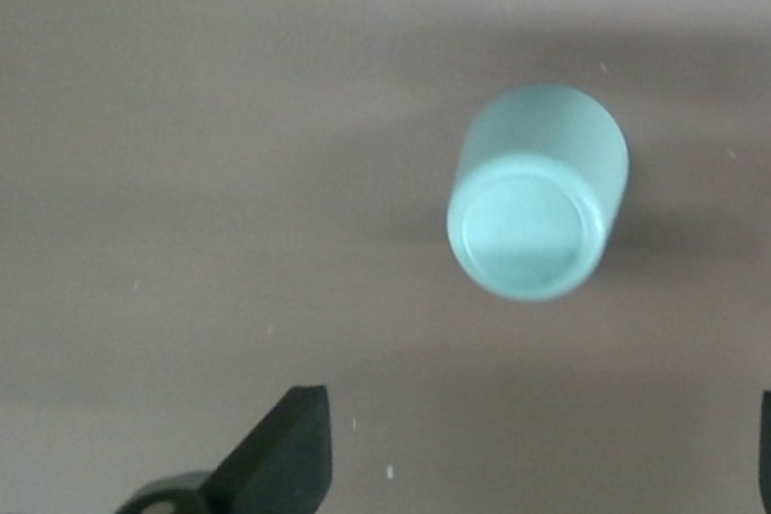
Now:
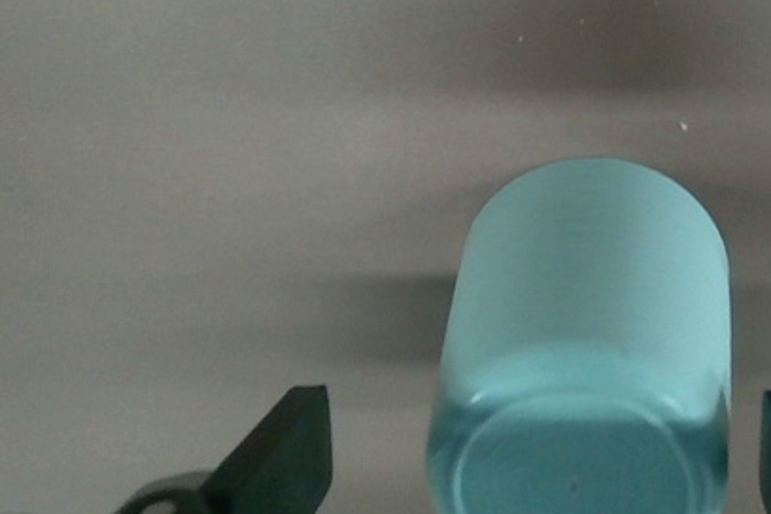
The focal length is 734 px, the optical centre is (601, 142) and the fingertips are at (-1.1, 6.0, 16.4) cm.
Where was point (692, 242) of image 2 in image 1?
[603, 131]
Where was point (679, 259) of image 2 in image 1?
[592, 135]
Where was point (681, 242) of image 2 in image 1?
[595, 129]
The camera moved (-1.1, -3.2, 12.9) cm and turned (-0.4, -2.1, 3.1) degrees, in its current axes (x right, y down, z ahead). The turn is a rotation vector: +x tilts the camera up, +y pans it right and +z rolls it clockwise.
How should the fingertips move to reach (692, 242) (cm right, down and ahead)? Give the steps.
Same point in image 1: (603, 131)
Lens distortion: small
With the camera's turn undone = (603, 131) rotated by (0.4, 2.1, -3.1) degrees = (629, 125)
Disparity in y = 125 - 242 = -117 px
Pixels from centre = 125 - 142 = -17 px
Depth = (focal length * move down - pixels from centre * move ahead) / disparity = (734 * (-3.2) - (-17) * 12.9) / (-117) = (-2348.8 - (-219.3)) / (-117) = -2129.5 / (-117) = 18.2 cm
Right of the camera = (x - centre x) * depth / focal length = (692 - 601) * 18.2 / 734 = 2.3 cm
Down from the camera = (y - centre y) * depth / focal length = (242 - 142) * 18.2 / 734 = 2.5 cm
Offset = (right, down, depth) - fingertips = (2.3, 2.5, 18.2) - (-1.1, 6.0, 16.4) = (3.4, -3.5, 1.8) cm
Is that point where the fingertips would close? no
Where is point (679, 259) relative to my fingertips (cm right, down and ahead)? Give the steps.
Same point in image 1: (592, 135)
Lens distortion: small
With the camera's turn undone = (592, 135) rotated by (0.4, 2.1, -3.1) degrees = (618, 130)
Disparity in y = 130 - 259 = -129 px
Pixels from centre = 130 - 142 = -12 px
Depth = (focal length * move down - pixels from centre * move ahead) / disparity = (734 * (-3.2) - (-12) * 12.9) / (-129) = (-2348.8 - (-154.8)) / (-129) = -2194 / (-129) = 17.0 cm
Right of the camera = (x - centre x) * depth / focal length = (679 - 601) * 17.0 / 734 = 1.8 cm
Down from the camera = (y - centre y) * depth / focal length = (259 - 142) * 17.0 / 734 = 2.7 cm
Offset = (right, down, depth) - fingertips = (1.8, 2.7, 17.0) - (-1.1, 6.0, 16.4) = (2.9, -3.3, 0.6) cm
Is that point where the fingertips would close? no
